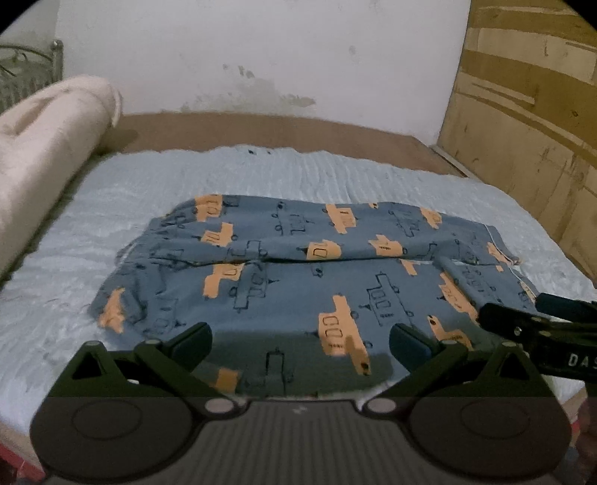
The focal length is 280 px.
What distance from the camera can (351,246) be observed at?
32.9cm

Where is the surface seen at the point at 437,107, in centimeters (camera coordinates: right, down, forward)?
(73.6, -80.6, 120.0)

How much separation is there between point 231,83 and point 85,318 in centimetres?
125.5

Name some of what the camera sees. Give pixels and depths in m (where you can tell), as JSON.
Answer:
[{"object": "rolled pale pink blanket", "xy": [45, 149]}, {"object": "wooden panel", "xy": [530, 112]}, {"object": "brown mattress strip", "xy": [280, 131], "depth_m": 0.972}]

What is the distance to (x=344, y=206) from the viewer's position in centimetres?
44.9

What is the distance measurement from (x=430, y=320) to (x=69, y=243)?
0.484m

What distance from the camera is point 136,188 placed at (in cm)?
43.0

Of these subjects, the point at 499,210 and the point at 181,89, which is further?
the point at 181,89

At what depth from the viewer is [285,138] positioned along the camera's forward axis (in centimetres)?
90.1

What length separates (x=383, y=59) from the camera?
104.9 centimetres

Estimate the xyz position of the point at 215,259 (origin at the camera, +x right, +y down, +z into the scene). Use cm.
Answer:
(-8.9, 0.2, 28.3)

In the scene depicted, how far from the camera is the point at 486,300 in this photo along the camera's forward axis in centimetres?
29.9

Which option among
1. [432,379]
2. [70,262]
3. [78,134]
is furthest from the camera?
[78,134]

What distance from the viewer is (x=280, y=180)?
1.635ft

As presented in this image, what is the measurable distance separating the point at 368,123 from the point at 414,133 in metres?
0.267

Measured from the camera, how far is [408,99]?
1178 mm

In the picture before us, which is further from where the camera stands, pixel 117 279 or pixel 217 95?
pixel 217 95

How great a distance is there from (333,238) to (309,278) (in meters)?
0.090
